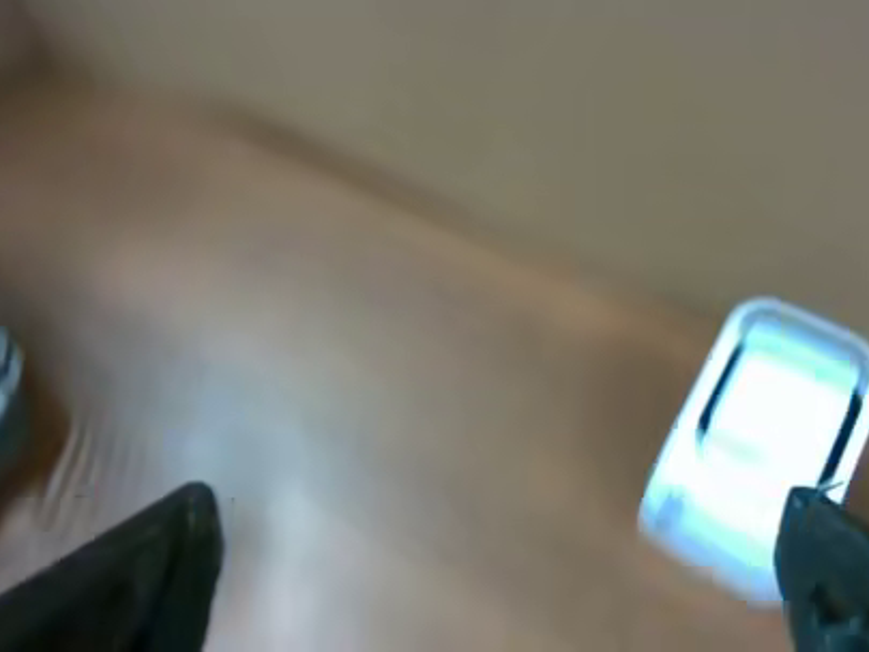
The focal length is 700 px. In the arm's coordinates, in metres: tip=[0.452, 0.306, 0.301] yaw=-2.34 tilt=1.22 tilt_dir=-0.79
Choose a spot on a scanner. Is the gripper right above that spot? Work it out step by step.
Scanner: at (762, 442)
Spot straight below the gripper: below the image
Gap right in the image ≈ 0.155 m
Gap up in the image ≈ 0.156 m
Image right, in the arm's axes = (cos(yaw), sin(yaw)) = (cos(-2.34), sin(-2.34)) = (-0.696, -0.718)
Image up, in the arm's axes = (-sin(yaw), cos(yaw)) = (0.718, -0.696)
Move = gap right × image right + gap up × image up = 0.155 × (-0.696, -0.718) + 0.156 × (0.718, -0.696) = (0.004, -0.220) m
Target = tip + move = (0.452, 0.306) + (0.004, -0.220) = (0.456, 0.086) m
Length of the move = √(0.004² + (-0.220)²) = 0.220 m
Lined up (within 0.02 m)? 0.220 ≥ 0.02, so no
